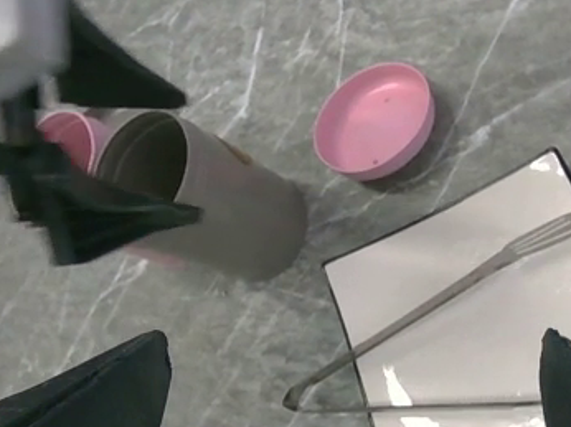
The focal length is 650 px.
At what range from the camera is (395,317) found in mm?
507

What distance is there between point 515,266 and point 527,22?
213 millimetres

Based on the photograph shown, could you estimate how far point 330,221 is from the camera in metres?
0.588

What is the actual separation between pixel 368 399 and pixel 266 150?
27.4 centimetres

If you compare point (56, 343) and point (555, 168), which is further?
point (56, 343)

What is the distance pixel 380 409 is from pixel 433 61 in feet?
1.000

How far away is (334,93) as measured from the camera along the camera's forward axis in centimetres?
59.8

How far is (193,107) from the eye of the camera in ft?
2.414

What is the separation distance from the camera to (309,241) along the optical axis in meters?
0.595

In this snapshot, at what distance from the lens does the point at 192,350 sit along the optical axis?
2.098ft

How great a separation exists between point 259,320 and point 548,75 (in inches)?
12.97

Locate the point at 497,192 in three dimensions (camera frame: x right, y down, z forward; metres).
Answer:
(0.163, -0.017, 0.485)

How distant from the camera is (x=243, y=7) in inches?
29.01

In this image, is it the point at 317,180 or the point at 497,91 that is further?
the point at 317,180

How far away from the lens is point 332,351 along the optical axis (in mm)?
549

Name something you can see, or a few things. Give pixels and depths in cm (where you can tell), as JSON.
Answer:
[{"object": "plate", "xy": [540, 325]}, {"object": "dish", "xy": [373, 117], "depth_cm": 58.8}]

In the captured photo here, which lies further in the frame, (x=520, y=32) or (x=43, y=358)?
(x=43, y=358)

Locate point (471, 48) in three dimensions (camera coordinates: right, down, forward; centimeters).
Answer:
(16.1, -14.3, 55.7)
